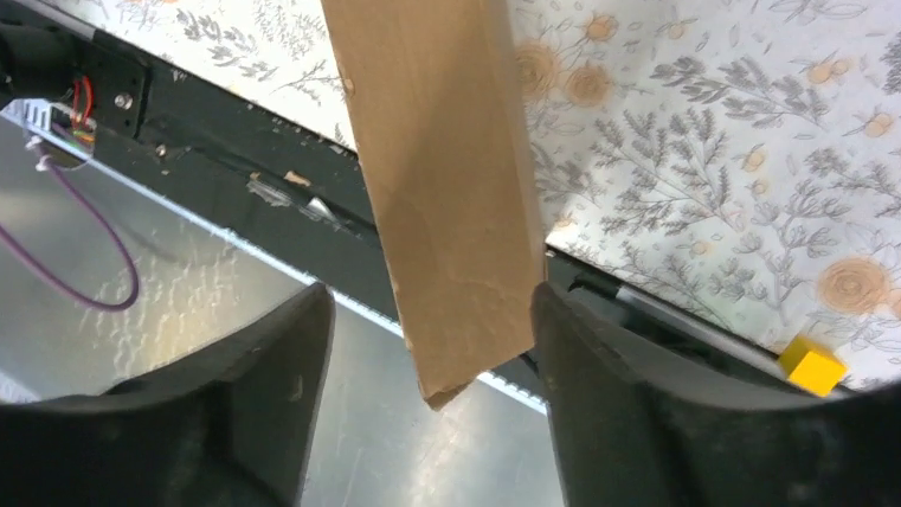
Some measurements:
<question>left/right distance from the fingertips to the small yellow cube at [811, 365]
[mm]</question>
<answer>249 mm to the right or so.</answer>
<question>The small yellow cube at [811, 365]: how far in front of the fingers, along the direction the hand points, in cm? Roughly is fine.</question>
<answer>Close to 6 cm.</answer>
